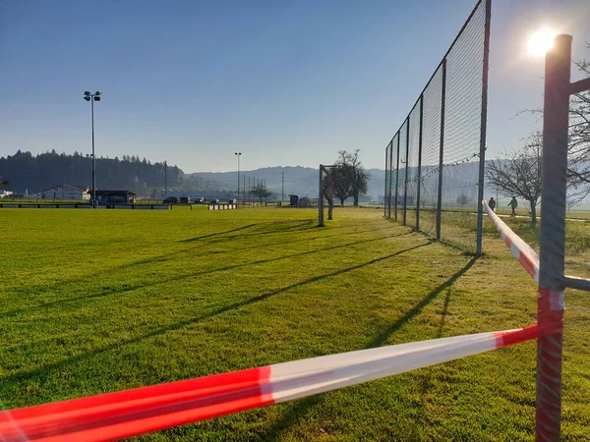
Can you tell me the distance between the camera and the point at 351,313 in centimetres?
443

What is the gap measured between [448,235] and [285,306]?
30.2 ft

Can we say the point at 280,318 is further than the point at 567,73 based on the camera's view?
Yes

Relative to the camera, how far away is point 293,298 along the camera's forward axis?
16.8ft

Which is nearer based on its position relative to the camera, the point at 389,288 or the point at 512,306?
the point at 512,306

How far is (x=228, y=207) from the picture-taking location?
51875 millimetres

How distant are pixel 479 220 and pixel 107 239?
11.2 meters

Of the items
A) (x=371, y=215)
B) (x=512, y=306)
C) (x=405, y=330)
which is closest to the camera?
(x=405, y=330)

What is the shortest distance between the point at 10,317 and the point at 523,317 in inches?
237

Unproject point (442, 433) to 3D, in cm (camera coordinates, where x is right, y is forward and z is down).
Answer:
(90, 223, 130)

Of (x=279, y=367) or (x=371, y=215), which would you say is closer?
(x=279, y=367)

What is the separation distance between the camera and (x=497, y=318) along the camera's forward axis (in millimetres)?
4207

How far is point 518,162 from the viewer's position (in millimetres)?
18906

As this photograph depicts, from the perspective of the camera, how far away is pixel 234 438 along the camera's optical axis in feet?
7.25

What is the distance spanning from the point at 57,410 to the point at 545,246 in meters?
1.74

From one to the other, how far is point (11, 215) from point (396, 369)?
30695mm

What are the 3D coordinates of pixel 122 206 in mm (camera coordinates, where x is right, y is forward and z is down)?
(-22444, 47438, -1854)

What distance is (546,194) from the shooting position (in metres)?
1.37

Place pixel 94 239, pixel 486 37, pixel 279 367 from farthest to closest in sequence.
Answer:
1. pixel 94 239
2. pixel 486 37
3. pixel 279 367

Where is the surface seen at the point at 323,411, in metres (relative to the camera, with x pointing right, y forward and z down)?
(0.19, 2.47, 1.29)

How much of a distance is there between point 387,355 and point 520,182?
817 inches

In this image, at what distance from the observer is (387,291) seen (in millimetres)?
5539

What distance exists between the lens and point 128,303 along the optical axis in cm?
486
